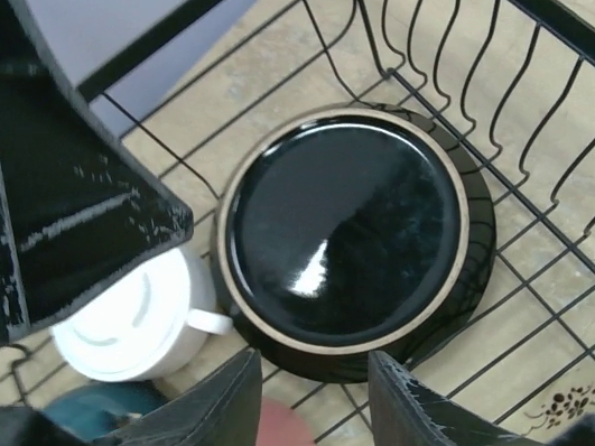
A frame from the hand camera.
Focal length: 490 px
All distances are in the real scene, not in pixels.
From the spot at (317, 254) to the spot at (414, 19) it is 23 cm.
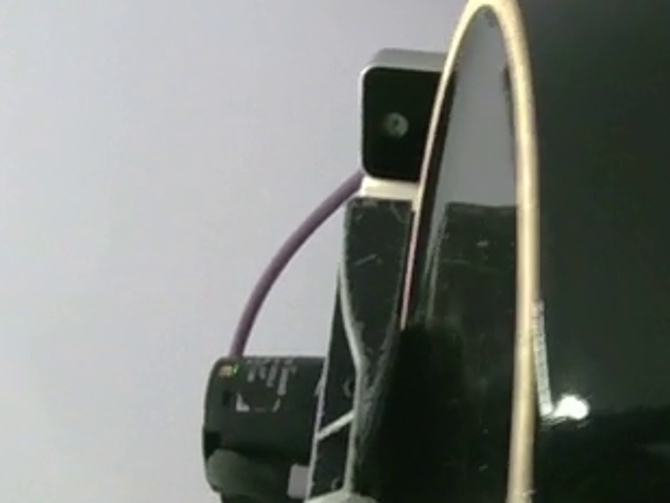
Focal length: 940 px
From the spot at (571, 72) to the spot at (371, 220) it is 20 cm.
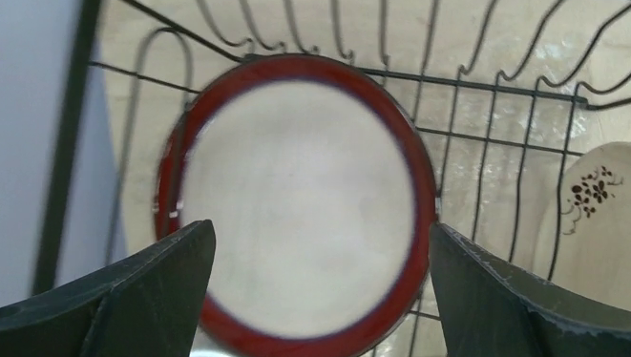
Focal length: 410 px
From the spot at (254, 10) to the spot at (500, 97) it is 21 cm.
